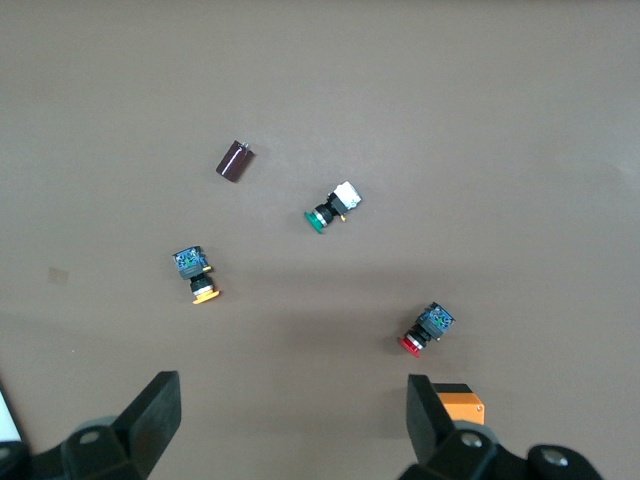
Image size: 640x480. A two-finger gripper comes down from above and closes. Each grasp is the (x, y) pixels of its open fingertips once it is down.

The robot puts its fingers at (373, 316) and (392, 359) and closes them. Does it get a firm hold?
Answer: No

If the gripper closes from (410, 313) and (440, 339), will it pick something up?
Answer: Yes

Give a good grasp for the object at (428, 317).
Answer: [[404, 349], [444, 304]]

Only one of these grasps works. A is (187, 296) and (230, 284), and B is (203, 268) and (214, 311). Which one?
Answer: A

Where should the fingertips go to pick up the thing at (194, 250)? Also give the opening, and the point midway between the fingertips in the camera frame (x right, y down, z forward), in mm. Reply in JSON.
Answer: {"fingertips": [[184, 245], [216, 298]], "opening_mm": 90, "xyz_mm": [-177, 45, 562]}

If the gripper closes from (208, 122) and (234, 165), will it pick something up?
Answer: No

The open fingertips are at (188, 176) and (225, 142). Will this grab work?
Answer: No

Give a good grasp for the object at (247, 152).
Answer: [[221, 152], [251, 172]]

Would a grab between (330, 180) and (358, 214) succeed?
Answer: Yes

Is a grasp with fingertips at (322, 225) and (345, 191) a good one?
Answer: No

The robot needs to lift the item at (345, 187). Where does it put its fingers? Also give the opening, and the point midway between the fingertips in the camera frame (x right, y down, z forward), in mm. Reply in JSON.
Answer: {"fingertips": [[321, 192], [346, 224]], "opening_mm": 58, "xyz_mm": [16, -47, 552]}

